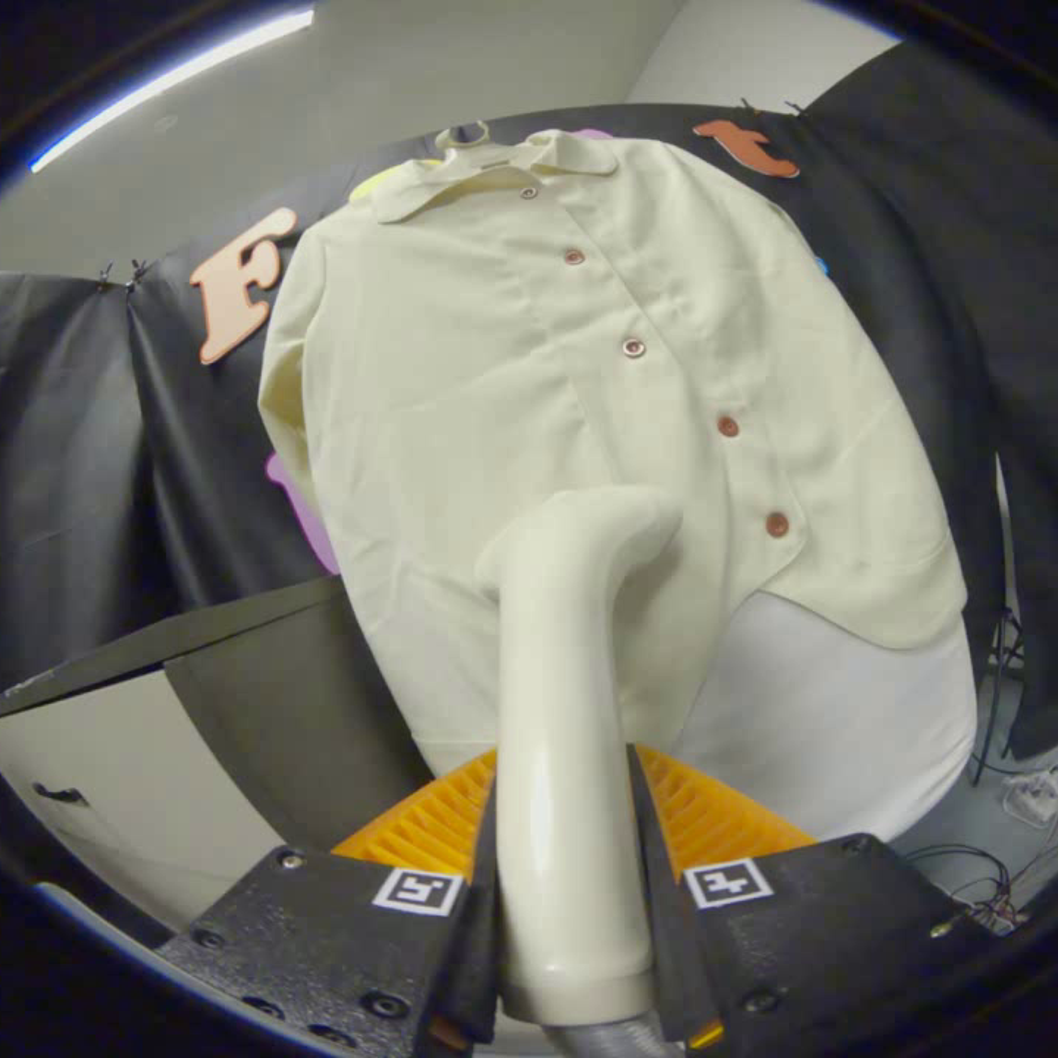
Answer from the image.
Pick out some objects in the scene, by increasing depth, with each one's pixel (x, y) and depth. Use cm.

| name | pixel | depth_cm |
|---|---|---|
| white ironing board | [833, 732] | 25.8 |
| cream button-up shirt | [481, 335] | 28.3 |

